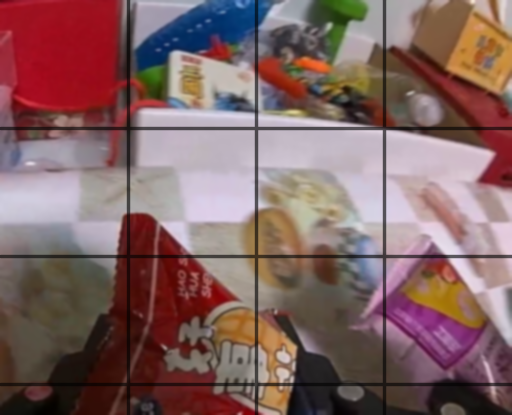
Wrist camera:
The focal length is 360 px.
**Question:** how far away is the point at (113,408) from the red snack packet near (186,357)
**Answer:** 2.1 centimeters

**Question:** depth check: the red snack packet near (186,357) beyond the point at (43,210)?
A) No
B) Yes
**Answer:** A) No

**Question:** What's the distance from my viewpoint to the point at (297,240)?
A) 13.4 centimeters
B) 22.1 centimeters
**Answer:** B) 22.1 centimeters

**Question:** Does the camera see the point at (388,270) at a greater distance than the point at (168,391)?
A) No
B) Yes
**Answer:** B) Yes

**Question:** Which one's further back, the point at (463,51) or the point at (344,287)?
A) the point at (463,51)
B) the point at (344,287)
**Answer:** A) the point at (463,51)

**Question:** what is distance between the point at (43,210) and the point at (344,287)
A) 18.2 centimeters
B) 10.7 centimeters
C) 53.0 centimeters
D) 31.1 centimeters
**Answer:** A) 18.2 centimeters

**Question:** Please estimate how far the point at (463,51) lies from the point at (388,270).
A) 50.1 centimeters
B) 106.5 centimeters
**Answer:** A) 50.1 centimeters

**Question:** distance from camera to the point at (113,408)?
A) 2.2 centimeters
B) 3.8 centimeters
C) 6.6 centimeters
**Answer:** C) 6.6 centimeters

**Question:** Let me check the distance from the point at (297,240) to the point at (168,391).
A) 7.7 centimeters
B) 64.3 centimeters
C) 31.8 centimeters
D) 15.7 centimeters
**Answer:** D) 15.7 centimeters

